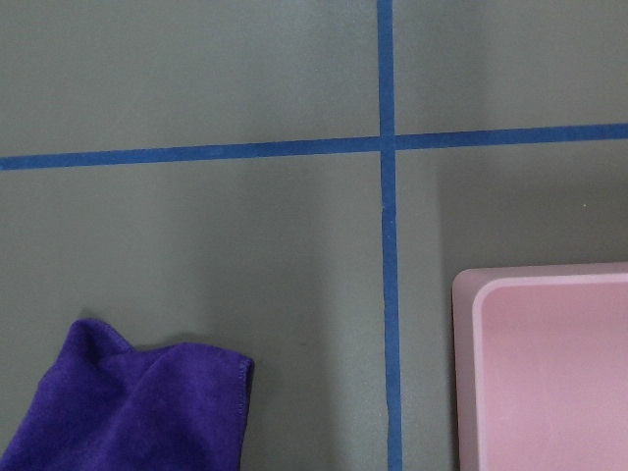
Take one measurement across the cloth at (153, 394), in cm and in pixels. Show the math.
True size ≈ 14.0 cm
Edges: (35, 394), (248, 394)
Size in the image = 248 − 35 = 213 px
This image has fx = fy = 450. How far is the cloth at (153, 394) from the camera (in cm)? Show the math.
Depth = focal length × true size ÷ size in the image = 450 × 14.0 ÷ 213 = 29.6 cm
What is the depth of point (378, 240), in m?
0.311
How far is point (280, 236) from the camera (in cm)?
31.9
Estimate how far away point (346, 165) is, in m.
0.311
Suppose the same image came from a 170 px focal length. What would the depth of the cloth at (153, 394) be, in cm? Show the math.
Depth = focal length × true size ÷ size in the image = 170 × 14.0 ÷ 213 = 11.2 cm
